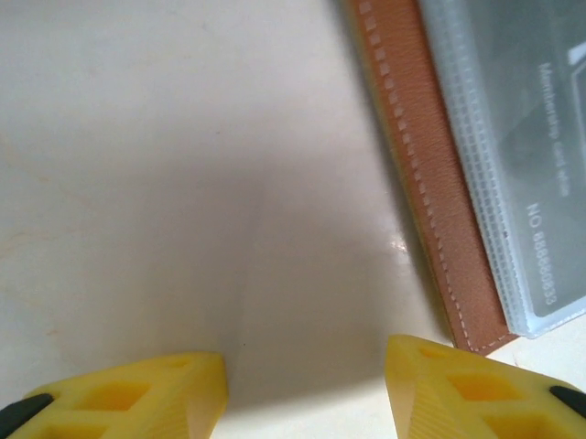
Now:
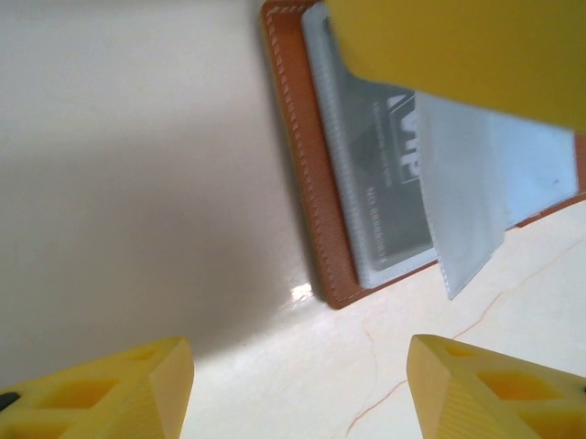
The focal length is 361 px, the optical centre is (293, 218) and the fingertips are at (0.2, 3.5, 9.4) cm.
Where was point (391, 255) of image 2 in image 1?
[564, 294]
